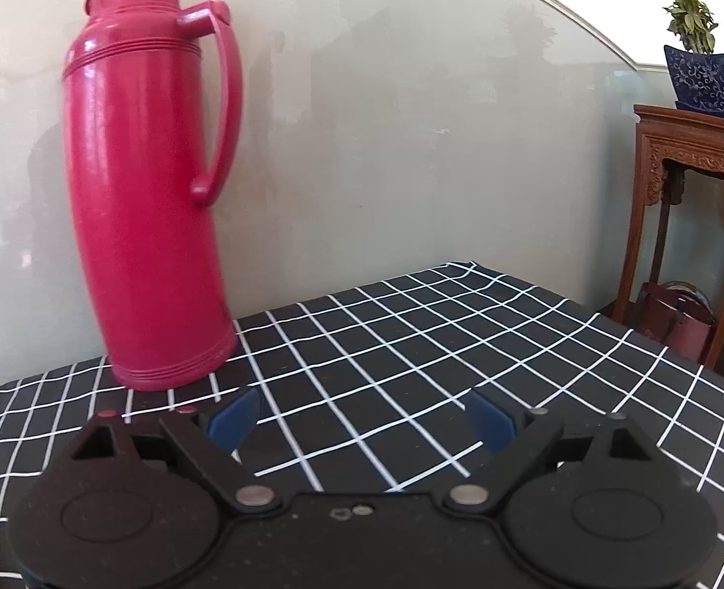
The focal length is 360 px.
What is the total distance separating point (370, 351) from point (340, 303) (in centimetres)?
11.1

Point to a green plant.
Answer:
(702, 76)

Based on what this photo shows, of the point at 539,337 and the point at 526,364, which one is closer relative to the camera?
the point at 526,364

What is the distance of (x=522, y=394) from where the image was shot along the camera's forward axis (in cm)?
24.9

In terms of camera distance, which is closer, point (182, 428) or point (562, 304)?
point (182, 428)

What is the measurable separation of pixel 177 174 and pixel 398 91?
1.051ft

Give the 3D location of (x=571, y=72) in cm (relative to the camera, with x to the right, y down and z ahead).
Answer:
(46.2, -49.7, 59.2)

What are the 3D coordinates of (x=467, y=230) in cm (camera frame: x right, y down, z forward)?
(16.9, -10.3, 55.7)

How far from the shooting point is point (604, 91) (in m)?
0.68

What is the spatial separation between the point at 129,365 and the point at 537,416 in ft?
1.00

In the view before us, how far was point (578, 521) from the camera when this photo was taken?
43 mm

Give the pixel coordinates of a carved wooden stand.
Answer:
[693,129]

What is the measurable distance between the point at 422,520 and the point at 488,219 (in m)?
0.58

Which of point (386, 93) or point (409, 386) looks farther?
point (386, 93)

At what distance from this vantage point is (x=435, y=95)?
45.6 centimetres

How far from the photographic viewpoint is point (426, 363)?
0.30m

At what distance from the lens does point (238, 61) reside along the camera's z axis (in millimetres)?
219

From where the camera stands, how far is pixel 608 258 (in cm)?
87.4

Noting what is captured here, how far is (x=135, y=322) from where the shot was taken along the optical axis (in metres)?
0.25
